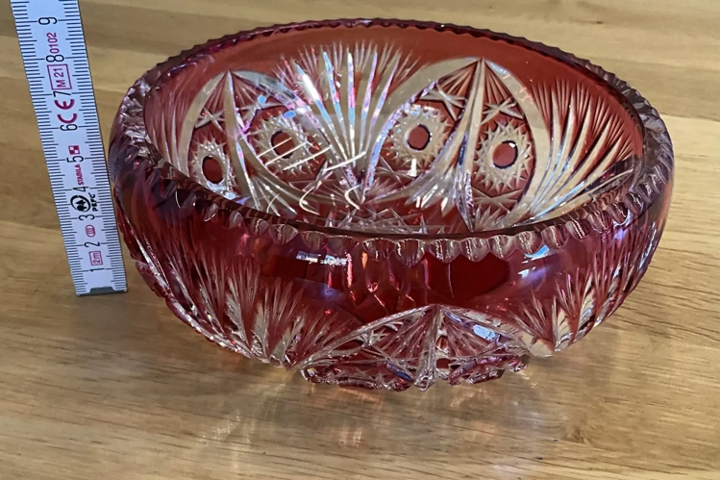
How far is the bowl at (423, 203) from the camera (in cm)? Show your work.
Edges: (111, 193), (672, 193)
Actual size ≈ 17.4 cm
Size in pixels = 672 − 111 = 561 px
Focal length ≈ 800 px
Depth = focal length × actual size ÷ size in pixels = 800 × 17.4 ÷ 561 = 24.8 cm
